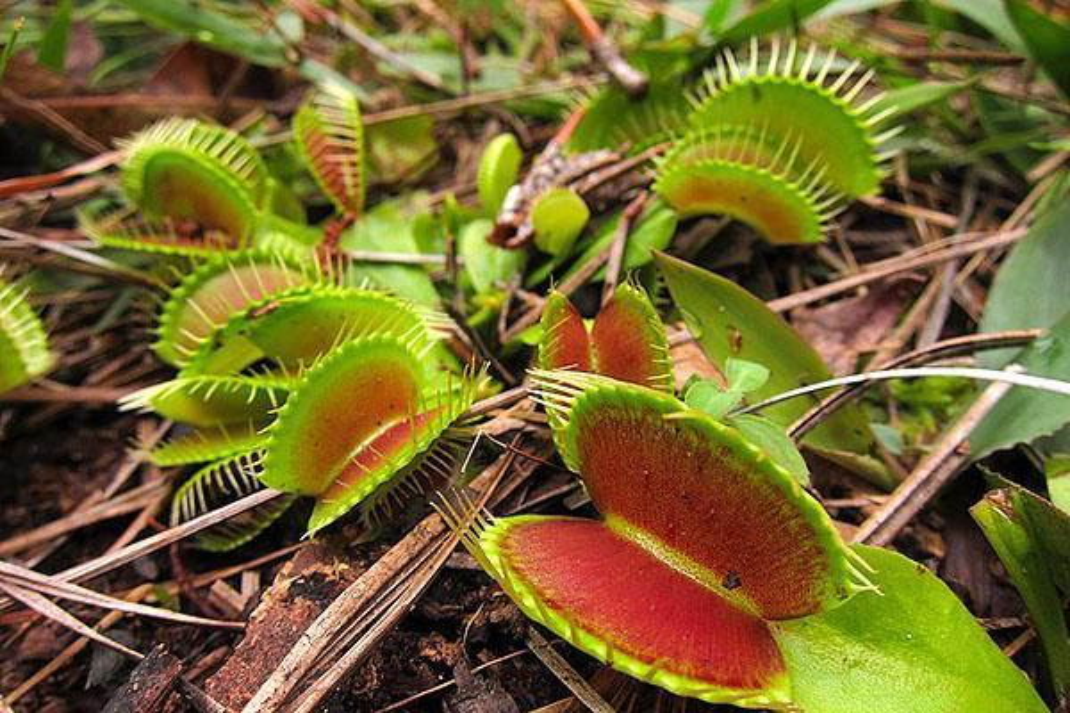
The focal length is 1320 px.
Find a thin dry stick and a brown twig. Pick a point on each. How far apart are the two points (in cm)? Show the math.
Thin dry stick: at (883, 271), depth ≈ 15.7 cm
Brown twig: at (908, 362), depth ≈ 14.4 cm
Gap across the image ≈ 1.1 cm
Depth gap = 15.7 - 14.4 = 1.3 cm
Straight-line distance = √(gap across the image² + depth gap²) = √(1.1² + 1.3²) = 1.7 cm
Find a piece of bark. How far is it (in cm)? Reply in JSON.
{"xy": [280, 621], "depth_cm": 12.2}
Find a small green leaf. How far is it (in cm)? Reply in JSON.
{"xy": [760, 344], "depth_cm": 13.7}
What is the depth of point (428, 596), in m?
0.123
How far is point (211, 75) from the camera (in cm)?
19.5
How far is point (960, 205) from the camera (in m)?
0.175
